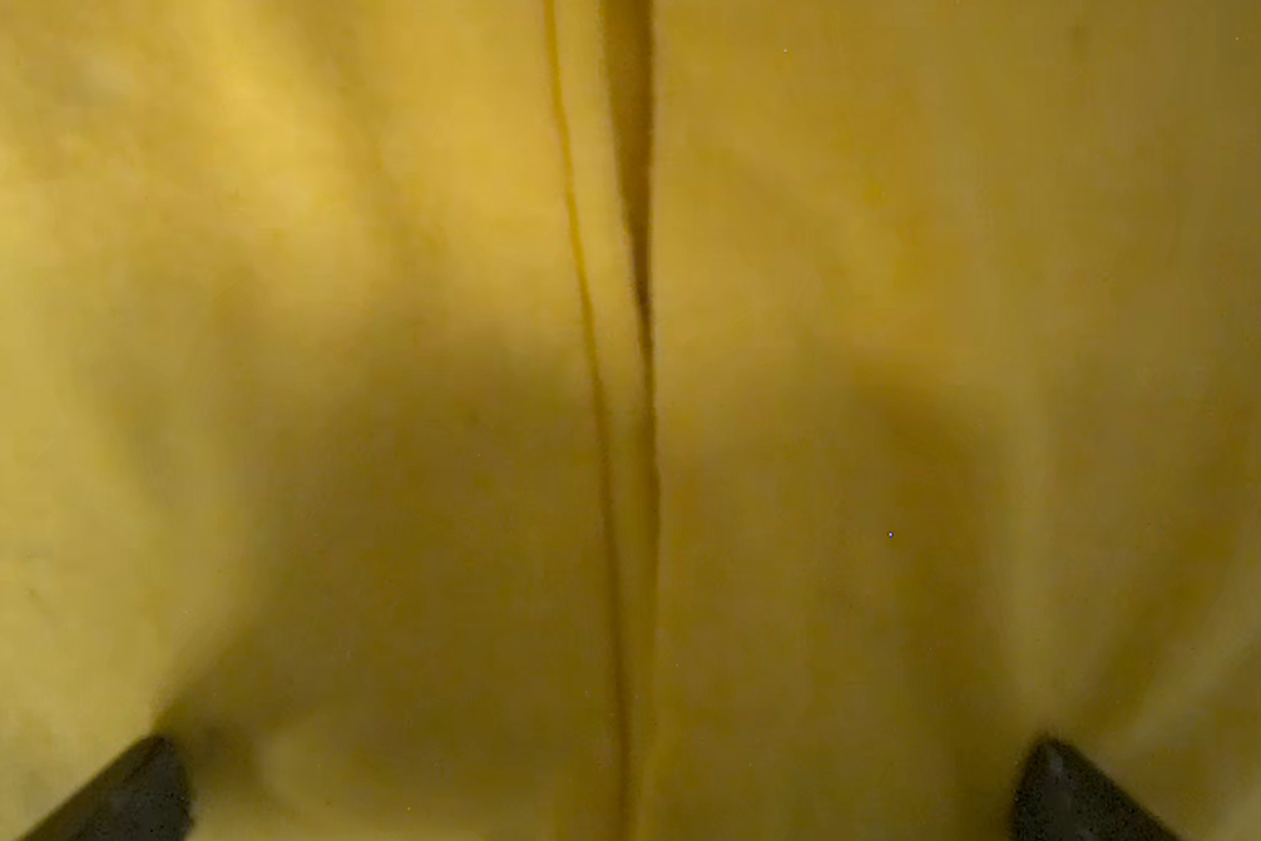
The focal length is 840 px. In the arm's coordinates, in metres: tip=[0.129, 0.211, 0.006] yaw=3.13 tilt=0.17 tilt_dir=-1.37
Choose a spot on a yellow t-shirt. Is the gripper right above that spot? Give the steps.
Yellow t-shirt: at (624, 194)
Spot straight below the gripper: (622, 778)
Error right in the image ≈ -0.001 m
Error up in the image ≈ 0.062 m
Image right, in the arm's axes = (cos(yaw), sin(yaw)) = (cos(3.13), sin(3.13)) = (-1.000, 0.012)
Image up, in the arm's axes = (-sin(yaw), cos(yaw)) = (-0.012, -1.000)
Move = error right × image right + error up × image up = -0.001 × (-1.000, 0.012) + 0.062 × (-0.012, -1.000) = (0.000, -0.062) m
Goal = tip + move = (0.129, 0.211) + (0.000, -0.062) = (0.129, 0.149) m
Length of the move = √(0.000² + (-0.062)²) = 0.062 m
Lined up (within 0.02 m)? 0.062 ≥ 0.02, so no
